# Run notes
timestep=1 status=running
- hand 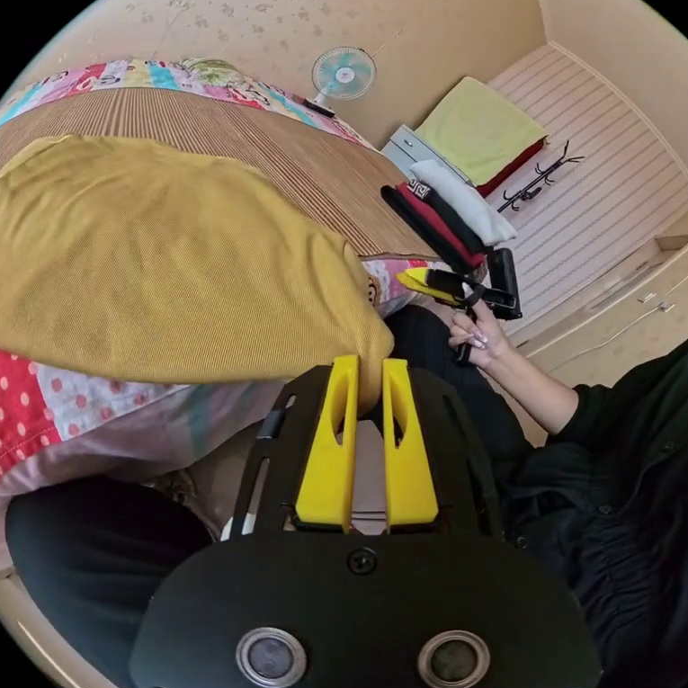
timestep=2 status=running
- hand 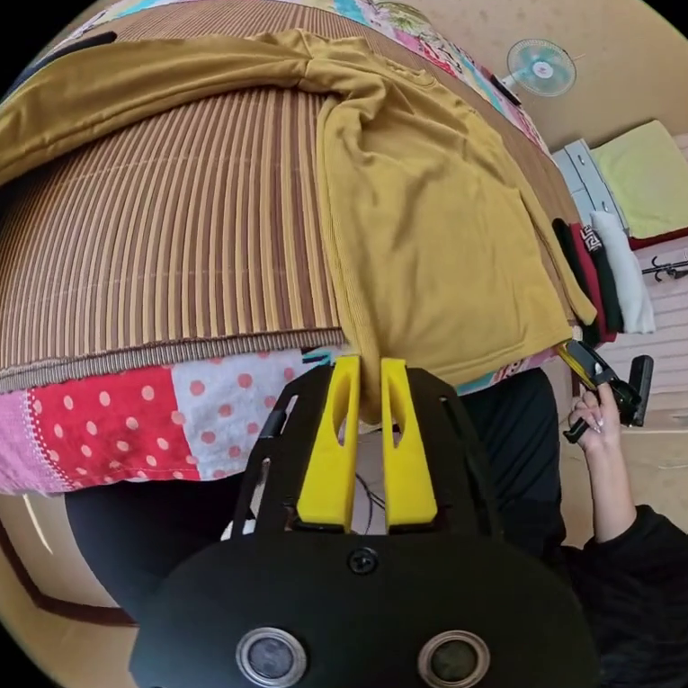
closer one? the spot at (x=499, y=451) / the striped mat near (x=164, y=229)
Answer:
striped mat near (x=164, y=229)
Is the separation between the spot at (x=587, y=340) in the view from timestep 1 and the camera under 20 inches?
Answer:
No.
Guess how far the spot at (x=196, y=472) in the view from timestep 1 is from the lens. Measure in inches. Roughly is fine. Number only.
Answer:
23
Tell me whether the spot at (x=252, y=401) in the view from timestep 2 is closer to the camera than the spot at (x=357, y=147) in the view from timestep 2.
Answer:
Yes.
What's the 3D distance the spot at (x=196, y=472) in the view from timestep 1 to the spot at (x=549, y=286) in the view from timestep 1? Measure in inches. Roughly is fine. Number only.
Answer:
104
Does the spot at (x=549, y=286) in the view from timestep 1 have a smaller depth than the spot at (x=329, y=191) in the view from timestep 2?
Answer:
No.
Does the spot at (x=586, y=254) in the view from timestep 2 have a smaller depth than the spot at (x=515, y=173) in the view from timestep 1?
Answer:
Yes.
